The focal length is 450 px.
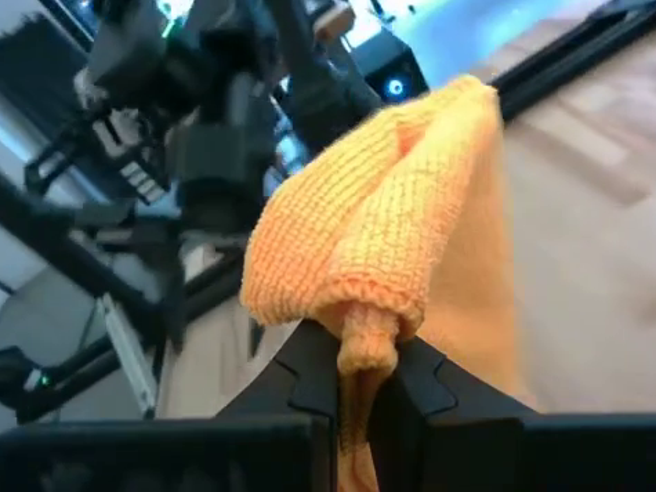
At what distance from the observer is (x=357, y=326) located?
0.080 metres

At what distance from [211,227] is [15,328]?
13.623 feet

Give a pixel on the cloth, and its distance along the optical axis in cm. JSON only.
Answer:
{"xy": [391, 275], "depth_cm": 8.4}

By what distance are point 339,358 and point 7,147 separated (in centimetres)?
428.8

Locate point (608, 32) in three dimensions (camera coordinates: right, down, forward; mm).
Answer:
(324, -247, 527)

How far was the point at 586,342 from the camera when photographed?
1.039 ft

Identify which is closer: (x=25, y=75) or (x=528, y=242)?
(x=528, y=242)

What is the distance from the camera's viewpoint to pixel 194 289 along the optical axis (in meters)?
0.638

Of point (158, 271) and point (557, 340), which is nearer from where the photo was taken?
point (158, 271)

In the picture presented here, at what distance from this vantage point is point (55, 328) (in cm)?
310.8

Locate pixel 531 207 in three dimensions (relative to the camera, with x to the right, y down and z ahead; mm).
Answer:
(190, -36, 428)

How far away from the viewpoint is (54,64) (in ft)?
12.055

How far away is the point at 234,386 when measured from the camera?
48.0 centimetres

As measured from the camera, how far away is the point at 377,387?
0.269 ft

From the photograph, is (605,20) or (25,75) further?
(25,75)

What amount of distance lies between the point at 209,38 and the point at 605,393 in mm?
350

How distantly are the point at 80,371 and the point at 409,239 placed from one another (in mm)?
712

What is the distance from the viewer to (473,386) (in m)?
0.068
